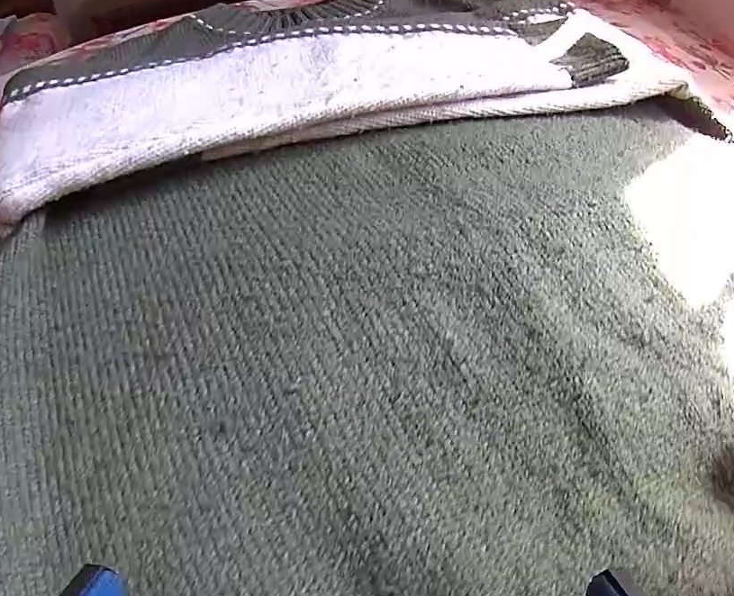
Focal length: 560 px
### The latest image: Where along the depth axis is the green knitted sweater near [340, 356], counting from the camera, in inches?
6.4 inches

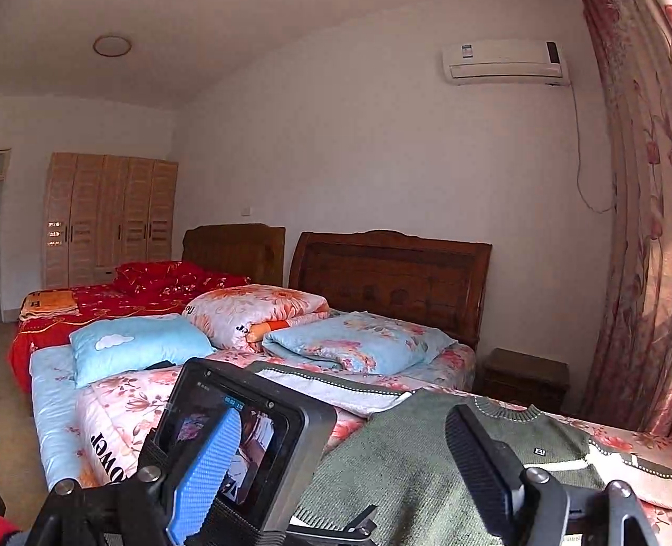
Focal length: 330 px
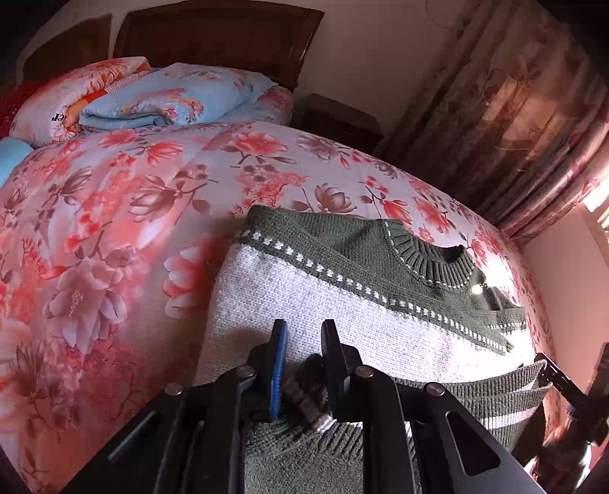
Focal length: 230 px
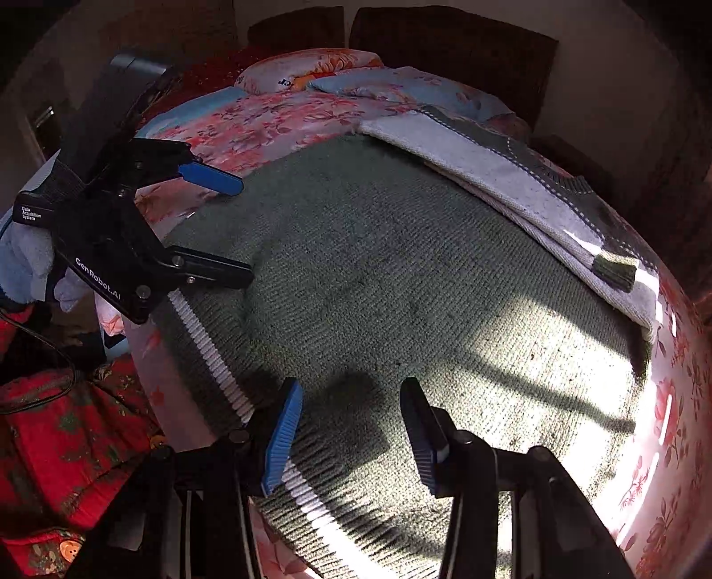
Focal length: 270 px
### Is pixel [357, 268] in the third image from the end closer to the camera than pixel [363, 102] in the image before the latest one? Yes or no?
no

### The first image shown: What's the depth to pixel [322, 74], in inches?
10.6 inches

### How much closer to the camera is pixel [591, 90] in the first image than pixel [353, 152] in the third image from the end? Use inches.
83.7 inches

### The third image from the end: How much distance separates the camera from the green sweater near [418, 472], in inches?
14.4 inches

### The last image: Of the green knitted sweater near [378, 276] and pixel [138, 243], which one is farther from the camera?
the green knitted sweater near [378, 276]

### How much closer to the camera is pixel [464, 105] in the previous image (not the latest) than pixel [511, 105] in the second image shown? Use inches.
38.7 inches

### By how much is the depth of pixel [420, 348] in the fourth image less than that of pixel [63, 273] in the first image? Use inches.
1.1 inches

